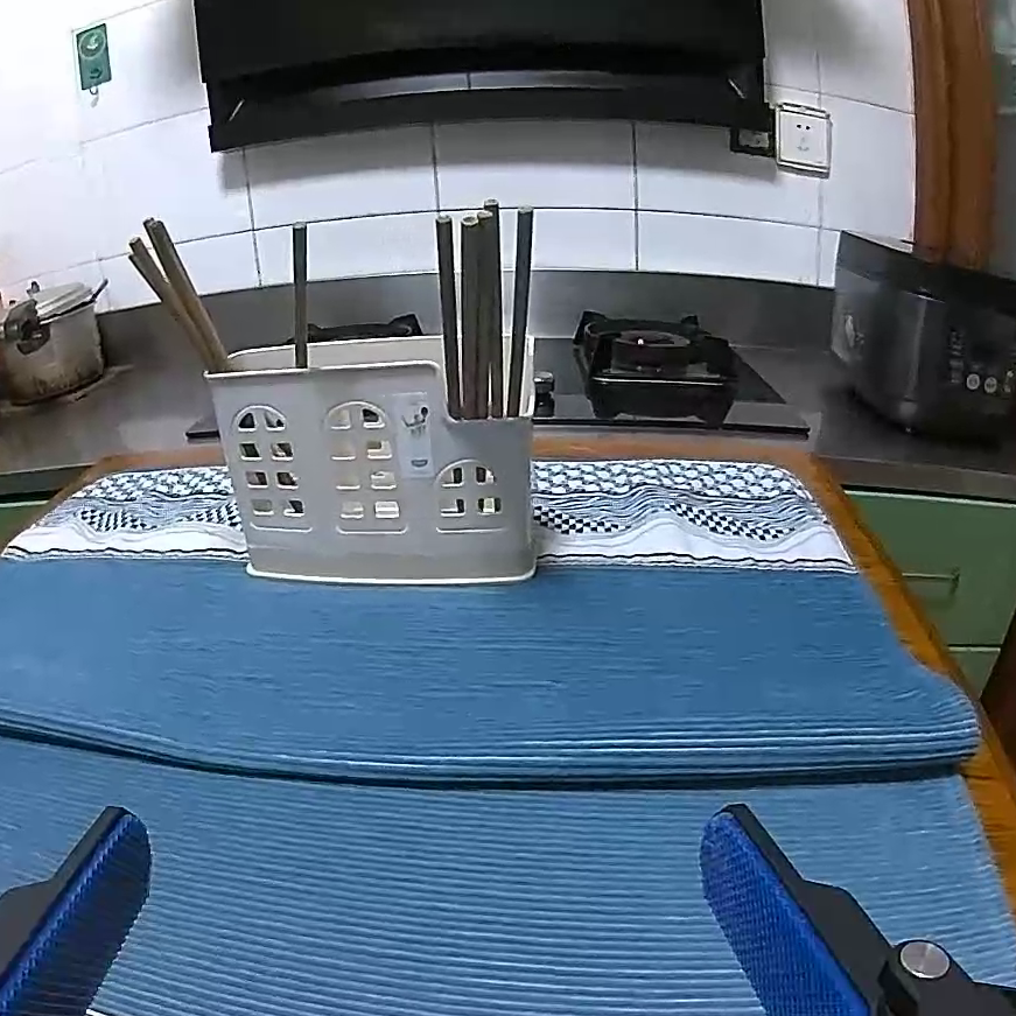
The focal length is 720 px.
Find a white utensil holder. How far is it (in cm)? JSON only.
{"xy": [354, 473], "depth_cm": 41.8}
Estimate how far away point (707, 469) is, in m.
0.560
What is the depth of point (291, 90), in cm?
92.3
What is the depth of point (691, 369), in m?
0.866
